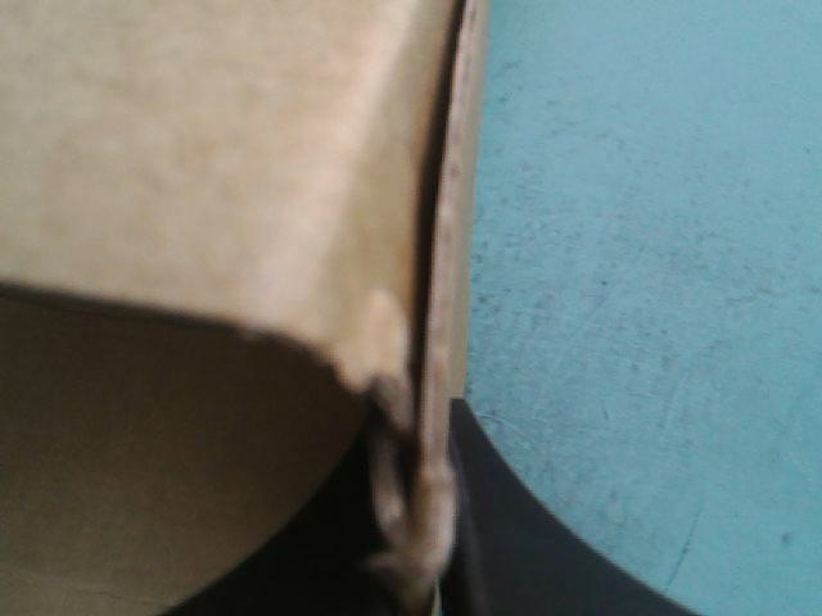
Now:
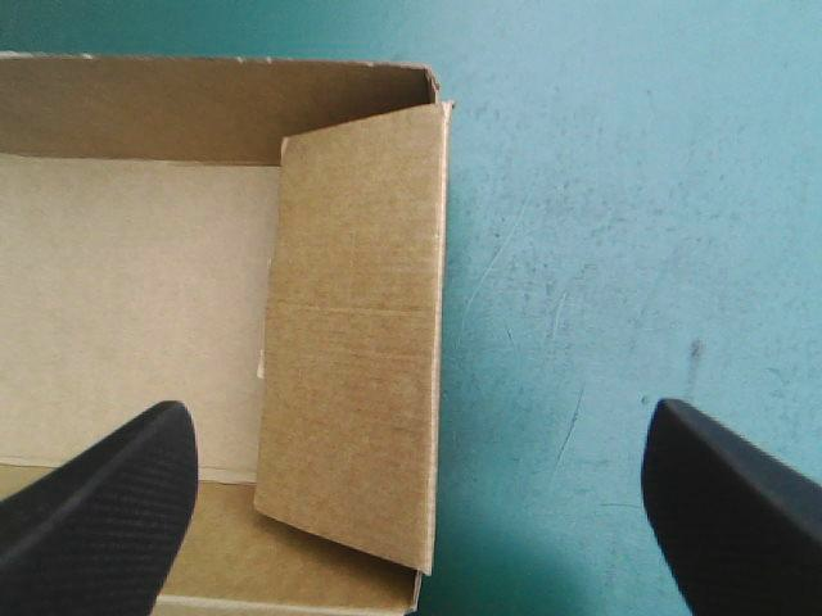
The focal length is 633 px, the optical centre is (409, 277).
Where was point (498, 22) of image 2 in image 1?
[632, 47]
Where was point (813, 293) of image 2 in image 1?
out of view
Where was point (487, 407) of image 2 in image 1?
[563, 508]
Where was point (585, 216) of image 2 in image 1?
[720, 280]
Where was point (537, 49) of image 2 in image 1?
[675, 82]
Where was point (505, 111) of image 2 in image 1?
[630, 141]
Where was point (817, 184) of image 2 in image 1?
out of view
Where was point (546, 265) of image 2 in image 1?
[664, 331]
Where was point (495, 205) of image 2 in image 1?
[604, 247]
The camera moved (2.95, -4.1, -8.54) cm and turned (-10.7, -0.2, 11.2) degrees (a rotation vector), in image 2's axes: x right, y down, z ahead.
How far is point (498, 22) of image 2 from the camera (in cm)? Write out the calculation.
In image 1: (632, 47)
Lens distortion: small
Corrected for the turn = (632, 47) rotated by (10.7, 0.2, -11.2) degrees = (591, -143)
Parallax in y = -143 - 22 = -165 px
Pixels from centre = -143 - 277 = -420 px
Depth = (focal length * move down - pixels from centre * move ahead) / parallax = (633 * (-4.1) - (-420) * (-8.54)) / (-165) = (-2595.3 - 3586.8) / (-165) = -6182.1 / (-165) = 37.5 cm
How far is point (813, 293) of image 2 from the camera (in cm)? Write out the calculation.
In image 1: out of view, so can't triangulate
Estimated depth ≈ 33.4 cm
